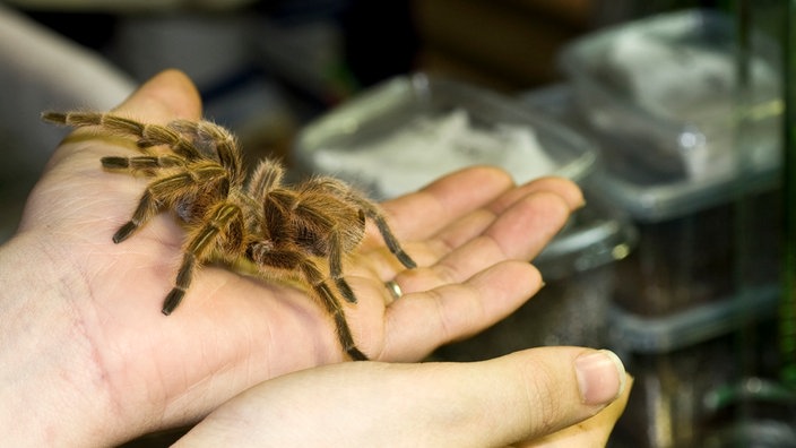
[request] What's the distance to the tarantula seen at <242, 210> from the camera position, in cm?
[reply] 58.2
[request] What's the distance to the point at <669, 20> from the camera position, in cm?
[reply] 76.3
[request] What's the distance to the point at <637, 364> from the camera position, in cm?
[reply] 69.0
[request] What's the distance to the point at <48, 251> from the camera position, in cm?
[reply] 53.5
